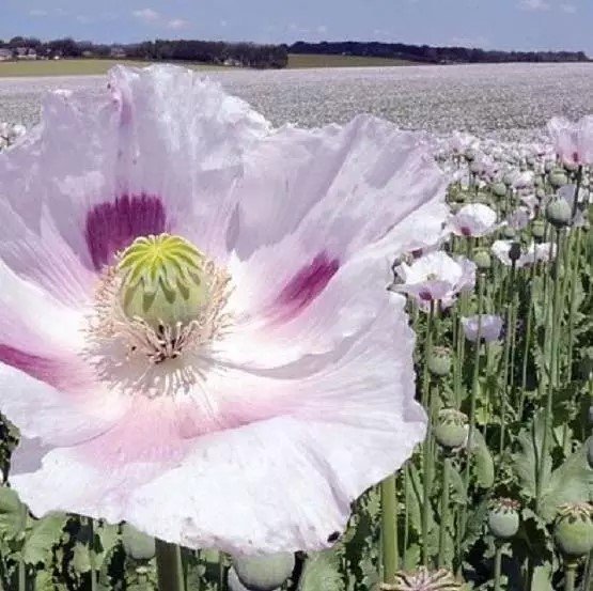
Query: At what distance from the camera does the green seed pod @ (264, 571) appear (metres)?
Result: 0.92
Query: How far is the green stem @ (550, 371) from where the picture was taken (metres)?
Result: 1.65
